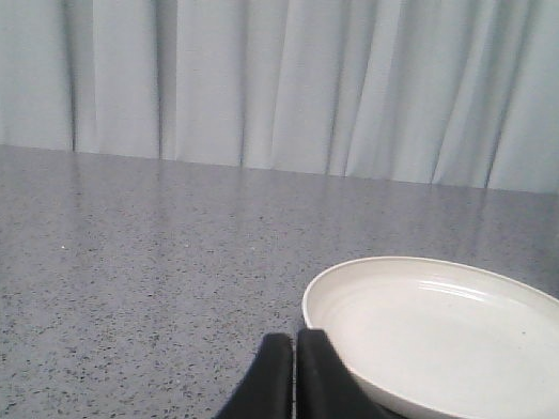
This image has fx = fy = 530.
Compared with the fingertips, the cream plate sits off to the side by 0.114 metres right.
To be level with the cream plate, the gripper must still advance 0.198 metres.
